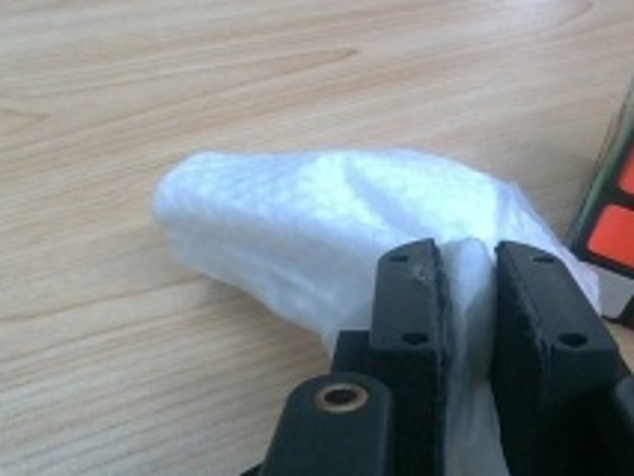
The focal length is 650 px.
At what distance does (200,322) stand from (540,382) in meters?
0.089

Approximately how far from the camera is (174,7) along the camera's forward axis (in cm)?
22.0

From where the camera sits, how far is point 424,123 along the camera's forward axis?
0.189m

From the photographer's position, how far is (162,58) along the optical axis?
0.664 ft

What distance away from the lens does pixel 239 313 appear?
14.6cm

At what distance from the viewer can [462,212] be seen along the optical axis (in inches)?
3.97

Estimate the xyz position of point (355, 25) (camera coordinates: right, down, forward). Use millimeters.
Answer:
(14, -70, 218)

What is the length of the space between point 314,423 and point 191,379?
7.7 centimetres

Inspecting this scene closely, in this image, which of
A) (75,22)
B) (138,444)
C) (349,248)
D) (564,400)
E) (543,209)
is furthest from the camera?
(75,22)

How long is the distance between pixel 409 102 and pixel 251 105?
0.046 meters

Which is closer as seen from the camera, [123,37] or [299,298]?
[299,298]

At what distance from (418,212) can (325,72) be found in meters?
0.112

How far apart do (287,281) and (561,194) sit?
97 millimetres

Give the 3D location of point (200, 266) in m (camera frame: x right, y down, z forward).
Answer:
(-0.024, 0.006, 0.139)

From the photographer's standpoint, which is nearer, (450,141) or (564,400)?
(564,400)

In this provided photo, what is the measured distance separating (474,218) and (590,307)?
0.092 ft

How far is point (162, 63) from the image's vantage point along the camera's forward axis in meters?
0.200

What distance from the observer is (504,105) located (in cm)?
19.6

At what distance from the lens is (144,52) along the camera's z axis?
204 millimetres

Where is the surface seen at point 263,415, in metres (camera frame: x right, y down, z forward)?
(-0.010, 0.036, 0.130)

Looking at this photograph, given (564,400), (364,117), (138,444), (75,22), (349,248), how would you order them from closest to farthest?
1. (564,400)
2. (349,248)
3. (138,444)
4. (364,117)
5. (75,22)

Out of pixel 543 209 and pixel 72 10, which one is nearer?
pixel 543 209

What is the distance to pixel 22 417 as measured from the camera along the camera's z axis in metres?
0.130
